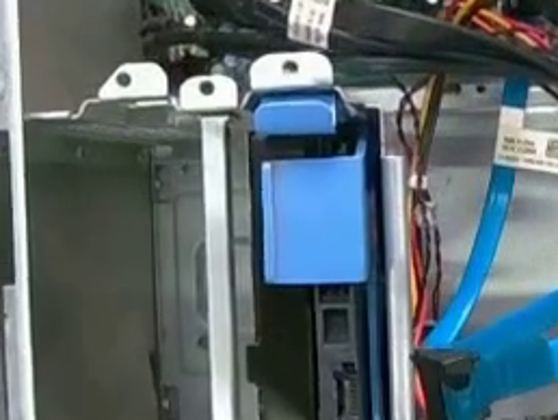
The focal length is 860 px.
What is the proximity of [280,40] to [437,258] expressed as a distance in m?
0.101

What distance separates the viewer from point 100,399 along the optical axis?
270 millimetres

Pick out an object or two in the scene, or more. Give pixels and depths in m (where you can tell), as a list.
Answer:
- blue flat wire [550,338]
- disk [297,195]: 0.180 m

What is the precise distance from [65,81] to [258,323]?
9.4cm

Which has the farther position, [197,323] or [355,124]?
[197,323]

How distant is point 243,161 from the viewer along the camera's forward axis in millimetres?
190

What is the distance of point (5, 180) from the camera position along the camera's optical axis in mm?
179

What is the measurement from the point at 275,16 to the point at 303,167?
0.088 m

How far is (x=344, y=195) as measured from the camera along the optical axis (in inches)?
7.03

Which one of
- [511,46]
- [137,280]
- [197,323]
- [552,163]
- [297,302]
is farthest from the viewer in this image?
[197,323]

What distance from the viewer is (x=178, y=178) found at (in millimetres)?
340

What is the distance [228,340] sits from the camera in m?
0.186

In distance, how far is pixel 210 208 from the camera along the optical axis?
0.186 m

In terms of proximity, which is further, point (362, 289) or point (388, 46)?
point (388, 46)

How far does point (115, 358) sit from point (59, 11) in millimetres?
116

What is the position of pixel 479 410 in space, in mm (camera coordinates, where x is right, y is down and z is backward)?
(51, 51, -218)

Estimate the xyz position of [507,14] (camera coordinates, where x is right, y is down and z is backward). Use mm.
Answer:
(74, -64, -275)

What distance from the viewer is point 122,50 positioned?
0.945ft
